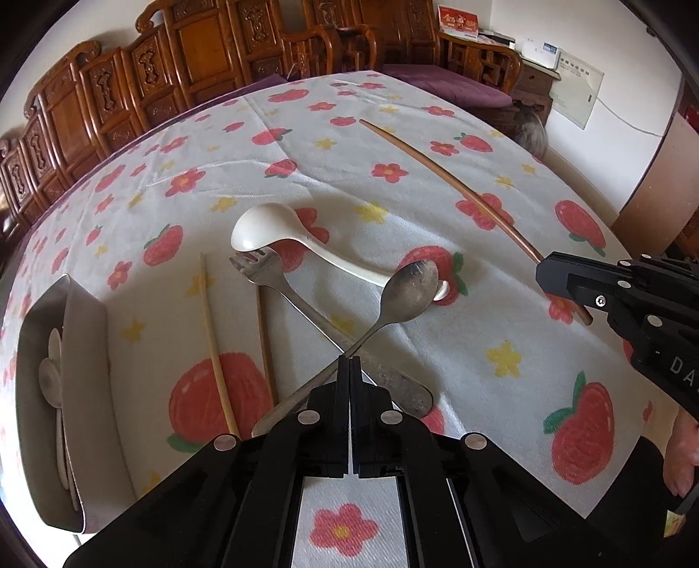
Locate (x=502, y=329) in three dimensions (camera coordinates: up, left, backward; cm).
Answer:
(-2.2, -10.3, -15.9)

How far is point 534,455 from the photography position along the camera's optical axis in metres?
0.115

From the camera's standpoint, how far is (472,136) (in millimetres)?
294

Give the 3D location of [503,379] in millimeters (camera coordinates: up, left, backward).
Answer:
(-51, -97, -142)

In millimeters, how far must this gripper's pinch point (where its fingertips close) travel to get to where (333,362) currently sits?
24

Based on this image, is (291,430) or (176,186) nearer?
(291,430)

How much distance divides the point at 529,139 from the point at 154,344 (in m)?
1.788

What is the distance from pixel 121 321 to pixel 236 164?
0.213 m

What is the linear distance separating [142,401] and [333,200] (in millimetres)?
223

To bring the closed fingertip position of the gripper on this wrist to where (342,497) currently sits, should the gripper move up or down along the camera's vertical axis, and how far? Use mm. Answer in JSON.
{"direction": "down", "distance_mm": 72}

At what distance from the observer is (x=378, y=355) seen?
15.4 cm

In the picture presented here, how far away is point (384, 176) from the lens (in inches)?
9.43

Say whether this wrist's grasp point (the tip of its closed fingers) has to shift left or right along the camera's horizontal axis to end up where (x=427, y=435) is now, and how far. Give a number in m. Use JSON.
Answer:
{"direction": "right", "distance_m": 0.023}

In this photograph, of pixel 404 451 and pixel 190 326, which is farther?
pixel 190 326

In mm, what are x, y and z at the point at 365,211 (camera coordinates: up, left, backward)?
(71, -13, -215)

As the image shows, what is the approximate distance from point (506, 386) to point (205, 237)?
0.849 feet

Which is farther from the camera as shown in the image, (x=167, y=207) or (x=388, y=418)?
(x=167, y=207)

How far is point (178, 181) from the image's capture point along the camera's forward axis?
0.867 feet

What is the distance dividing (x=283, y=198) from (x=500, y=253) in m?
0.193

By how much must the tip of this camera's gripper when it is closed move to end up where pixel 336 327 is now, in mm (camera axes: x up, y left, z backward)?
(17, 7, -34)

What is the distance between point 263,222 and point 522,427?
22.4 cm

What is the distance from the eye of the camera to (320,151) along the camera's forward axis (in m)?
0.267

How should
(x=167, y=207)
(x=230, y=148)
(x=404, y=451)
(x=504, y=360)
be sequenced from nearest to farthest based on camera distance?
1. (x=404, y=451)
2. (x=504, y=360)
3. (x=167, y=207)
4. (x=230, y=148)

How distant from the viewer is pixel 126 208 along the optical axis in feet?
0.829

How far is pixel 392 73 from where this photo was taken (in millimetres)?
731

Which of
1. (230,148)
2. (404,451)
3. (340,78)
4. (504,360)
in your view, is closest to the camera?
(404,451)

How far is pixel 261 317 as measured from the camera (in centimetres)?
16.9
